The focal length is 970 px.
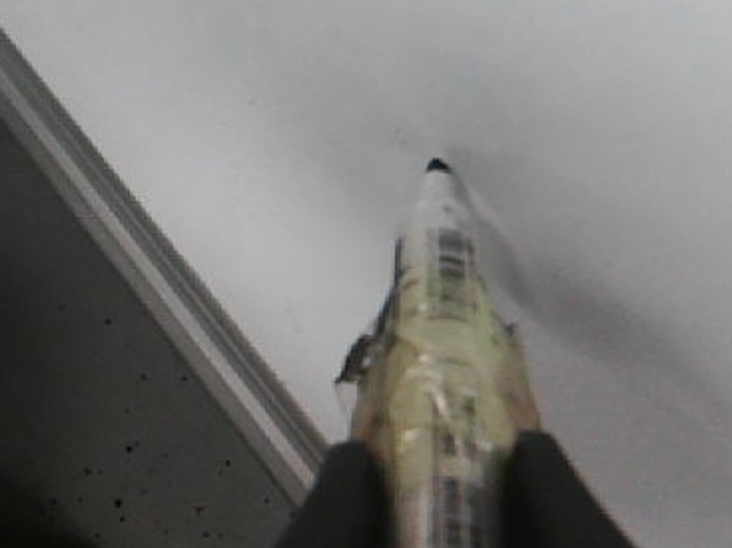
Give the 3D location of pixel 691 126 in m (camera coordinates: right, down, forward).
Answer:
(0.050, -0.023, 0.146)

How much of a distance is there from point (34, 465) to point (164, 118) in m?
0.931

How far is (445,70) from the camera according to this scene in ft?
0.578

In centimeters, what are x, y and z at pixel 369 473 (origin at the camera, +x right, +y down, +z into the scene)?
(0.0, 2.1, 10.5)

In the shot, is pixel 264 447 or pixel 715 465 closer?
pixel 715 465

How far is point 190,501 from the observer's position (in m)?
1.058

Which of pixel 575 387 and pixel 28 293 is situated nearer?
pixel 575 387

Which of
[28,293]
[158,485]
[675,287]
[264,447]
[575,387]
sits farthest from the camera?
[28,293]

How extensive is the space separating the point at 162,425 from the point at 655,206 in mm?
980

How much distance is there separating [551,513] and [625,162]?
0.079 m

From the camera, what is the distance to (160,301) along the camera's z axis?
0.252 m

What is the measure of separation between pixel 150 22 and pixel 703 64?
0.436ft

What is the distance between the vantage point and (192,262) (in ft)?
0.805

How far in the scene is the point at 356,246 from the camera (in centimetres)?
20.6

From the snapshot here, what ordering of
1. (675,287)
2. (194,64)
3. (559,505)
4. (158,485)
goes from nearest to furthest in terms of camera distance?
(559,505) → (675,287) → (194,64) → (158,485)

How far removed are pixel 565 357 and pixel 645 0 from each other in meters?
0.066

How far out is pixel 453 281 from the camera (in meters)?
0.139

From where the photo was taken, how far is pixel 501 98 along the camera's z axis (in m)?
0.170

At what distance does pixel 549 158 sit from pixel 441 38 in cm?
3.0

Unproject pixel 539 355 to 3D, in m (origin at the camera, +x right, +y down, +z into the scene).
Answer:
(0.033, 0.015, 0.183)

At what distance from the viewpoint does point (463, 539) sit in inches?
3.92

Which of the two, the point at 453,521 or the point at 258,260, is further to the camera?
the point at 258,260

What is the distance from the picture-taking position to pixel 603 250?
0.541 ft
